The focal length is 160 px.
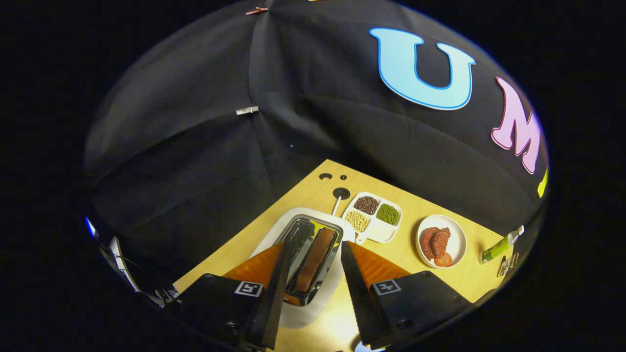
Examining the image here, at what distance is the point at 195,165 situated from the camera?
510 millimetres

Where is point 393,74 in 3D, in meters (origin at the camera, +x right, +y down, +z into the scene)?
(0.214, -0.348, 0.309)

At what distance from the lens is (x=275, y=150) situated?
0.760m

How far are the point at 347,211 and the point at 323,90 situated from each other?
0.466 metres

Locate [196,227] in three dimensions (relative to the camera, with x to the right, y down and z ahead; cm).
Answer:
(-58.8, 25.3, 58.9)

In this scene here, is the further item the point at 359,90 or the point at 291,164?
the point at 291,164

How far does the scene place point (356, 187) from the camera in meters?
0.526

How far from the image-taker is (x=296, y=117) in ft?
1.996

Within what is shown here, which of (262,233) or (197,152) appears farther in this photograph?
(197,152)

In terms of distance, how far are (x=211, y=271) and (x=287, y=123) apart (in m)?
0.665

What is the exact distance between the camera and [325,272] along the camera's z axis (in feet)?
0.545

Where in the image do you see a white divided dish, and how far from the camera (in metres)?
(373, 215), 0.416 metres

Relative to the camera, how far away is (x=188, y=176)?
500 millimetres

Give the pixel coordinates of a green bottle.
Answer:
(500,246)

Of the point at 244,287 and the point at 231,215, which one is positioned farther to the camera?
the point at 231,215

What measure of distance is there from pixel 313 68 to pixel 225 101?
368 millimetres

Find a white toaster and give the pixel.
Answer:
[313,313]

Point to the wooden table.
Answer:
(416, 206)

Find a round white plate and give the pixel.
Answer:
(453, 242)

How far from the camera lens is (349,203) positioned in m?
0.470

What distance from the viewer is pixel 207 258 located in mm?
295

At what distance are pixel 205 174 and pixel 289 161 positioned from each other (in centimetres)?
41.4
